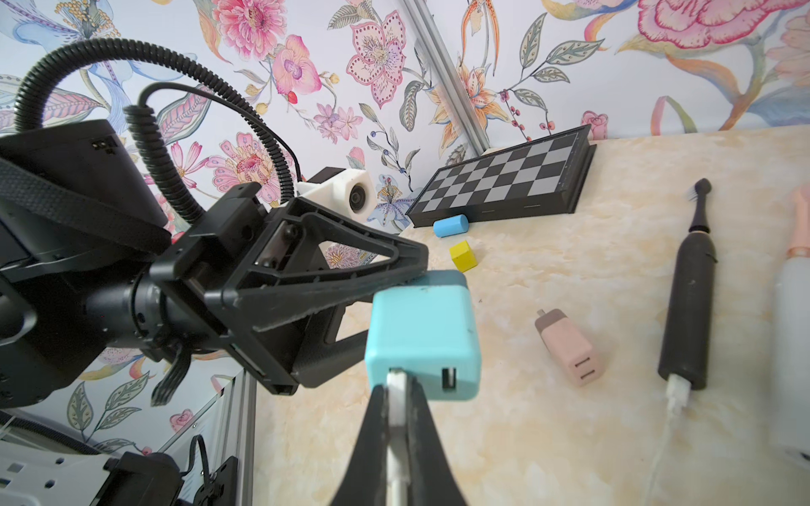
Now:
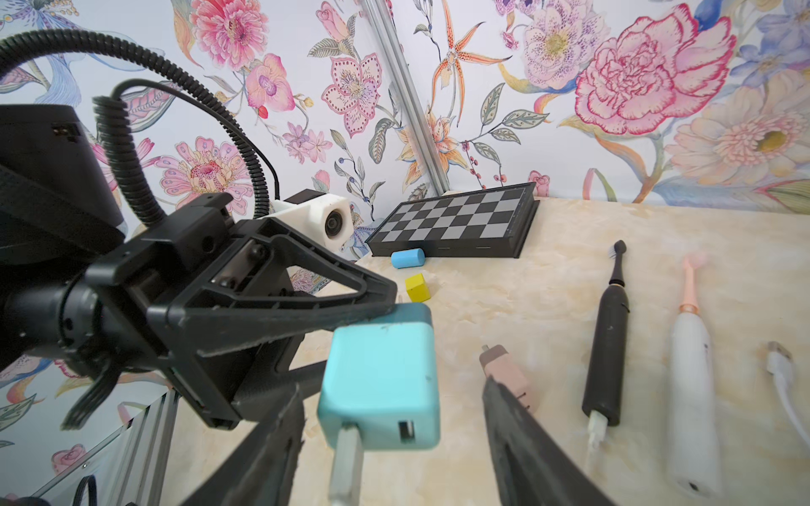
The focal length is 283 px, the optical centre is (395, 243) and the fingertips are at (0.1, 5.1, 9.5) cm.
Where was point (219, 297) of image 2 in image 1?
[264, 277]
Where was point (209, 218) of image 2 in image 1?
[245, 208]
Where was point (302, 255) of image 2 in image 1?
[332, 229]
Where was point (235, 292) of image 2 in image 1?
[277, 271]
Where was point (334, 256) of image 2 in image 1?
[363, 227]
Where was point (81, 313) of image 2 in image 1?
[149, 307]
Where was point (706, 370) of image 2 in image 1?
out of view
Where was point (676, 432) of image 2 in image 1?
[782, 397]
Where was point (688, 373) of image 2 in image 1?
[799, 329]
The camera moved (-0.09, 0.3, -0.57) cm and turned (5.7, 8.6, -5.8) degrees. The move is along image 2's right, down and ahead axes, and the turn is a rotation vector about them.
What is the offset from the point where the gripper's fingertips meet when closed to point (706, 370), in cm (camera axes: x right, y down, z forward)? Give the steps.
Match in image 1: out of view, so can't triangulate
Depth by eye ≈ 21.1 cm
Right of the camera ≈ 23.2 cm
Down from the camera ≈ 8.9 cm
Offset = (right, down, depth) − fingertips = (23.2, 8.9, 21.1) − (0.1, 5.1, 9.5) = (23.1, 3.8, 11.6) cm
Would closing now pinch that exact spot? no
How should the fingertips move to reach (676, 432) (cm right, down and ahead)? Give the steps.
Match in image 1: (782, 397)
Lens distortion: small
Corrected for the turn = (782, 397) rotated by (-5.7, -8.6, 5.8) degrees = (682, 439)
Disparity in y = 439 − 432 = 7 px, too small to triangulate
Depth by eye ≈ 19.3 cm
Right of the camera ≈ 19.2 cm
Down from the camera ≈ 12.1 cm
Offset = (right, down, depth) − fingertips = (19.2, 12.1, 19.3) − (0.1, 5.1, 9.5) = (19.1, 7.0, 9.8) cm
Would closing now pinch that exact spot? no
